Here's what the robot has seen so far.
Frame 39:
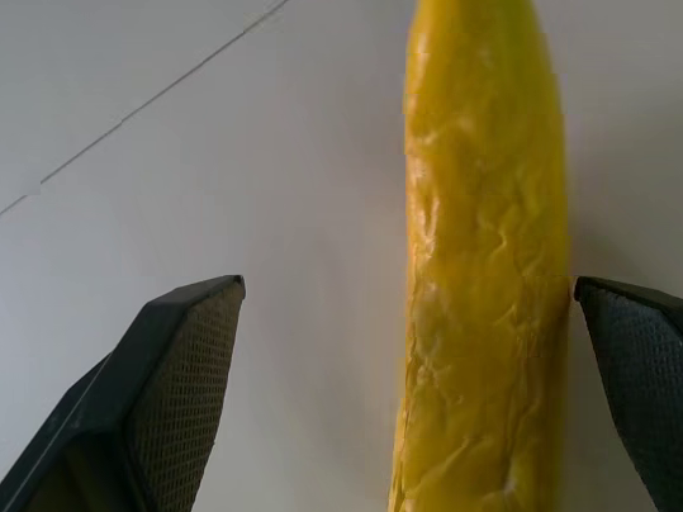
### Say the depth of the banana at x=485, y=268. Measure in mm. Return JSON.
{"estimate_mm": 84}

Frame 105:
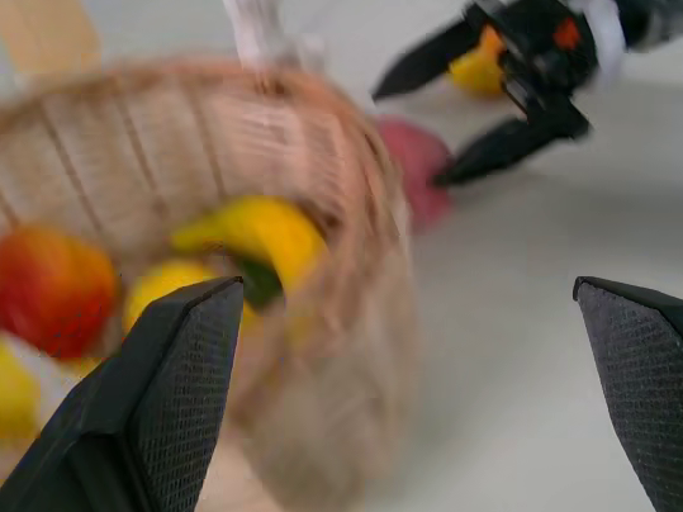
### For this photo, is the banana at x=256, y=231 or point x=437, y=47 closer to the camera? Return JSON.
{"estimate": "banana at x=256, y=231"}

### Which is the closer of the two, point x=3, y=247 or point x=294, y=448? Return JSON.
{"estimate": "point x=294, y=448"}

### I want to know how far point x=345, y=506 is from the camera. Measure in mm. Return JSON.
{"estimate_mm": 189}

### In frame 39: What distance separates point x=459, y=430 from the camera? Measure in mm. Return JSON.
{"estimate_mm": 80}

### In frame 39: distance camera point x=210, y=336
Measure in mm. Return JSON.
{"estimate_mm": 85}

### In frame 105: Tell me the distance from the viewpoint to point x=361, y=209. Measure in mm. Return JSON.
{"estimate_mm": 149}

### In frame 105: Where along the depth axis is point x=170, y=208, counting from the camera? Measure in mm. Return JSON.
{"estimate_mm": 285}

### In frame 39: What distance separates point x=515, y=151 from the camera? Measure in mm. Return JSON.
{"estimate_mm": 84}

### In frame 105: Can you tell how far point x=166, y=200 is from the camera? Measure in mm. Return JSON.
{"estimate_mm": 283}

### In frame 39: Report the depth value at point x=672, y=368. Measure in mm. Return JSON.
{"estimate_mm": 68}

